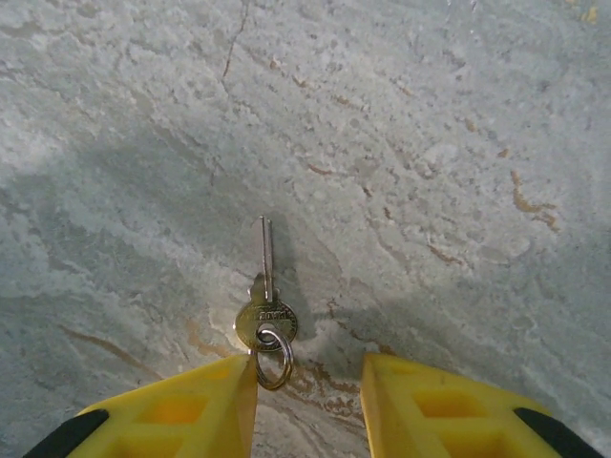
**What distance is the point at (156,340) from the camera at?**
103 mm

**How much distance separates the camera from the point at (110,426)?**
60 mm

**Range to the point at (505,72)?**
79 mm

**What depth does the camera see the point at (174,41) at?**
91 mm

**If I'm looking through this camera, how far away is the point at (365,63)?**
84 mm

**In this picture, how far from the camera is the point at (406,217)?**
86 mm

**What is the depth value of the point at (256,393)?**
91 mm

